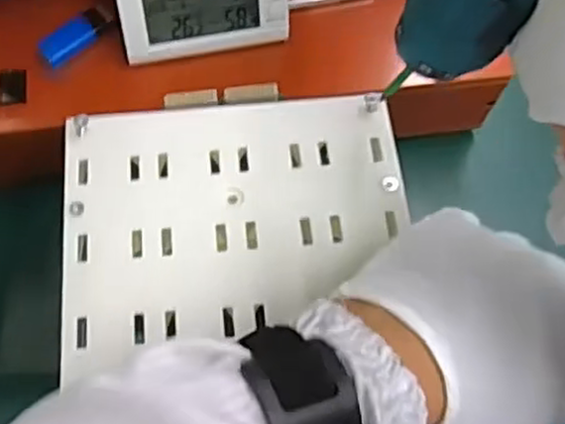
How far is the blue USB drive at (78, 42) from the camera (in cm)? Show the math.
Edges: (41, 62), (107, 15)
Actual size ≈ 5.6 cm
Size in pixels = √((107 - 41)² + (62 - 15)²) = 81 px
Focal length ≈ 730 px
Depth = focal length · actual size / size in pixels = 730 · 5.6 / 81 = 50.5 cm
